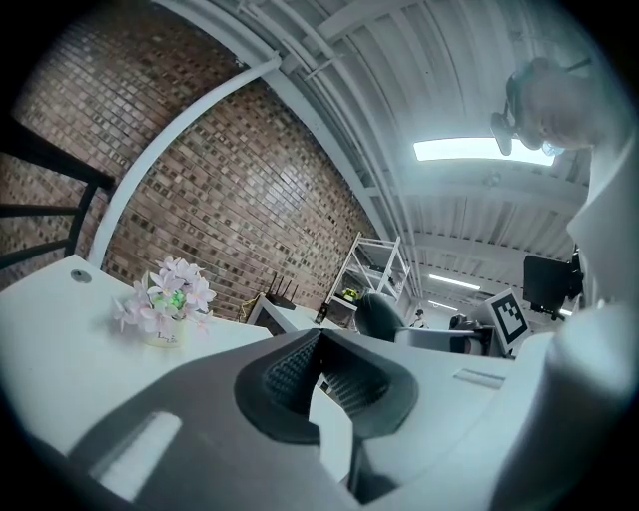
Input: What's the distance between the point at column 398, row 208 and the point at column 294, row 226, in metres?
Output: 1.95
Input: How far does the point at column 259, row 268 sit from the point at column 318, row 285, in metres?
Output: 0.76
Input: How far is the point at column 398, row 208 from me, looking through this camera, in metres?
Output: 2.34
Input: Estimate the true distance between the point at column 357, row 129 and the point at column 285, row 162. (Unit: metres)
Output: 0.79
Input: the point at column 318, row 285 or the point at column 285, row 162 nearer to camera
Output: point at column 285, row 162
